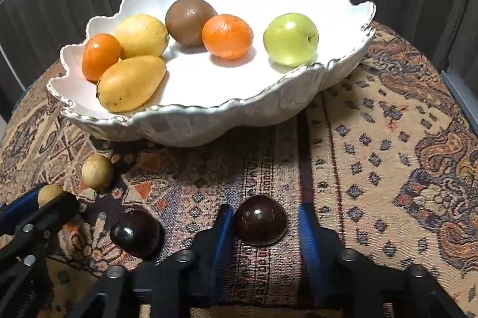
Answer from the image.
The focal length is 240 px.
A rope from the camera is just long enough to reach the shiny dark maroon round fruit at pixel (260, 220). Would it reach the green apple too? -> no
Does a leftward nudge carry the patterned cloth at pixel (393, 168) away from the centre or toward the centre of the image? -> toward the centre
Reading the photo as a north-up map, which of the green apple or the shiny dark maroon round fruit at pixel (260, 220) would you reach first when walking in from its northern edge? -> the green apple
